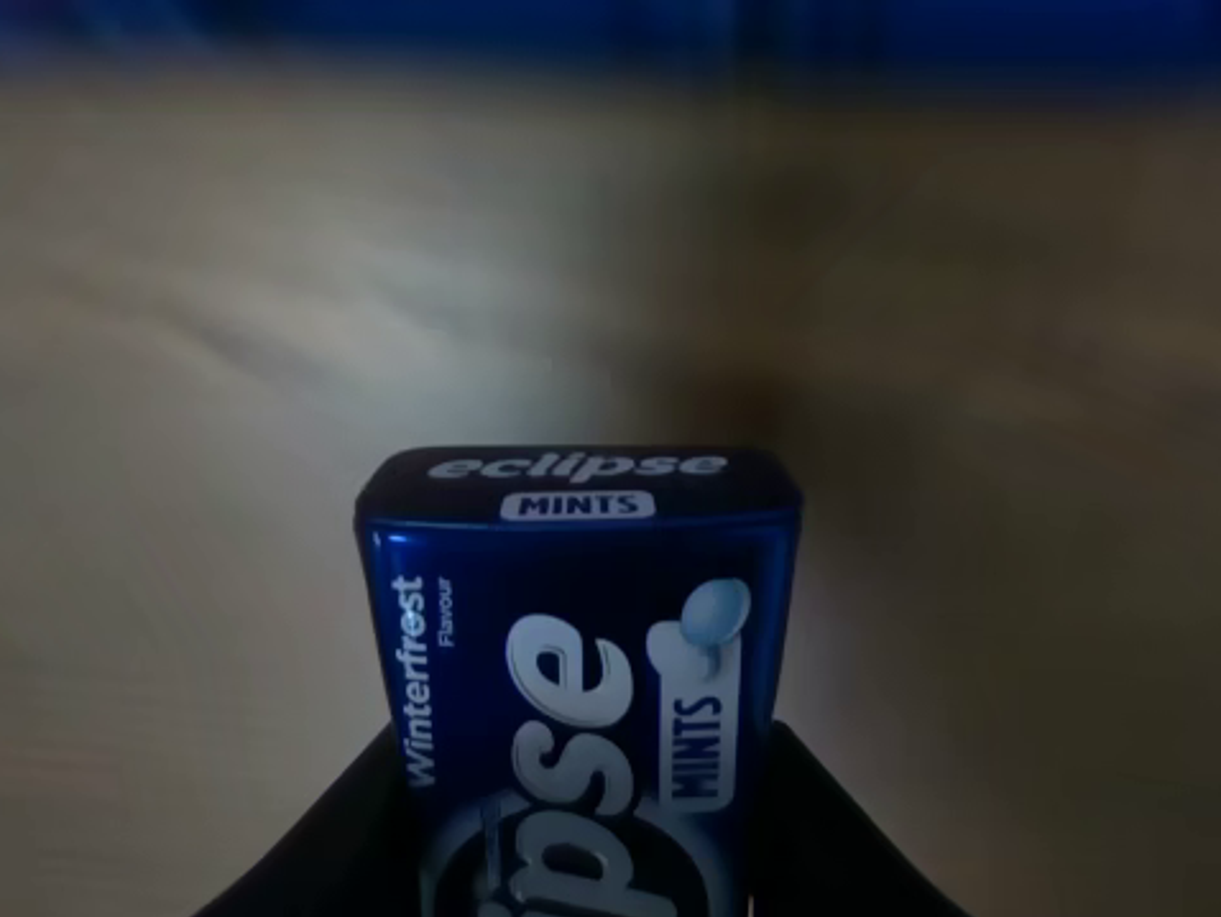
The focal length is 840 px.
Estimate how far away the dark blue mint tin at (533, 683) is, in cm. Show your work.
Actual size ≈ 3.4 cm
Edges: (389, 683), (775, 683)
Apparent size = 775 - 389 = 386 px
Distance from the camera = focal length · actual size / apparent size = 840 · 3.4 / 386 = 7.4 cm
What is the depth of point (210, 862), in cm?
6.2
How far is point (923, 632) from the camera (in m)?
0.184
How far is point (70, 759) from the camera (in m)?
0.201
